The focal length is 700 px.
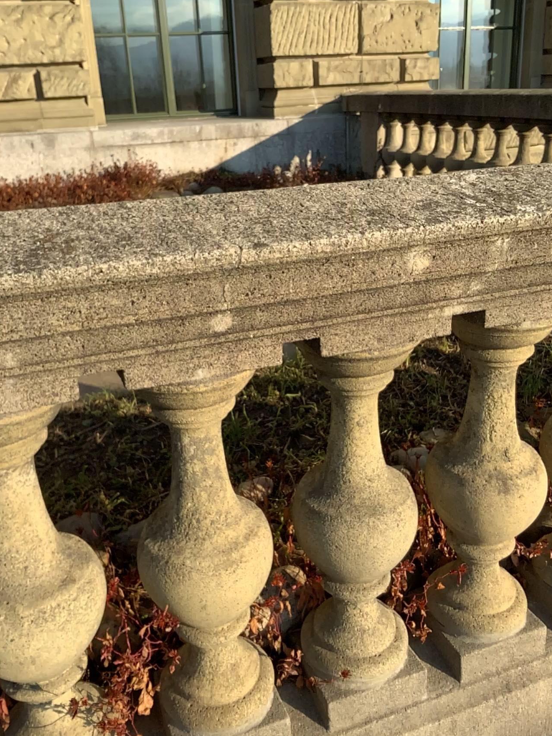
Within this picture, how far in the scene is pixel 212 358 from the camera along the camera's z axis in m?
0.86

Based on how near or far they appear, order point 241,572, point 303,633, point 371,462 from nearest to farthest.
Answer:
point 241,572 < point 371,462 < point 303,633

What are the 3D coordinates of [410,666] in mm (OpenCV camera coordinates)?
(236, 524, 1241)

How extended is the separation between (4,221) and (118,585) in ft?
2.09

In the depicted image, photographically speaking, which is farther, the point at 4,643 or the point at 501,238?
the point at 4,643

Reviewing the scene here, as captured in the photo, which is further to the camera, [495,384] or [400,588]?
[400,588]

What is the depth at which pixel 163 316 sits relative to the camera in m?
0.76

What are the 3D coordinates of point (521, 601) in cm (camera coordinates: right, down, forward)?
(45, 43, 130)

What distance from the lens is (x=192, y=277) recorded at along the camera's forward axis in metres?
0.72

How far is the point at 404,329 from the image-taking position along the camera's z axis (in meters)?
0.94

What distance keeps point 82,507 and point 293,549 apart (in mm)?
556

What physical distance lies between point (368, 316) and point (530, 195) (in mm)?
261

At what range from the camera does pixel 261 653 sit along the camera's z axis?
1.20m

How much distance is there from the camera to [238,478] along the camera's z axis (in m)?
1.71

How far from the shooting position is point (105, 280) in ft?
2.26

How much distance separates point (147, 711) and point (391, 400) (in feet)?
3.84

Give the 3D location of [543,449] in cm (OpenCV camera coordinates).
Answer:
(64, 20, 168)

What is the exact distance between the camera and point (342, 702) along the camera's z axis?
3.87 feet

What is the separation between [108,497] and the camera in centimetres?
164

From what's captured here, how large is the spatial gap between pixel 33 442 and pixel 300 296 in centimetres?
38

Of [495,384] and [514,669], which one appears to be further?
[514,669]

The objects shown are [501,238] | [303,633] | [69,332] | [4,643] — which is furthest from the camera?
[303,633]

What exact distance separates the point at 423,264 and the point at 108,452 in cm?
125
